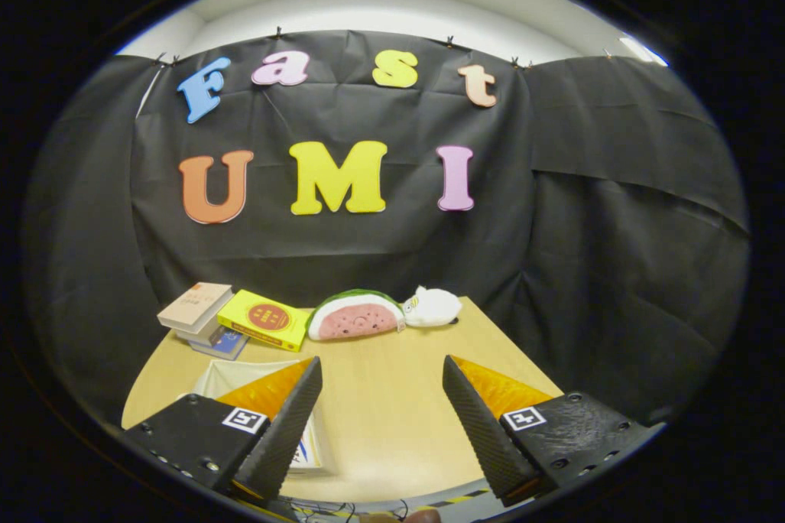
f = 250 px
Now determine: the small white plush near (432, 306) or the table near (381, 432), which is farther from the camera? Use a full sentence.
Measured from the camera, the farther of the small white plush near (432, 306) and the table near (381, 432) is the small white plush.
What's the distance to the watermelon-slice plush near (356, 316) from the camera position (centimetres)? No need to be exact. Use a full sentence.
The estimated depth of the watermelon-slice plush near (356, 316) from the camera is 68 cm.
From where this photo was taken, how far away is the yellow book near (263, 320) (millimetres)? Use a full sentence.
Seen from the camera, the yellow book near (263, 320) lies at a depth of 626 mm.
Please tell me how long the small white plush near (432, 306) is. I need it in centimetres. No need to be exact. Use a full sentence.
In the real world, the longest dimension of the small white plush near (432, 306) is about 19 cm.
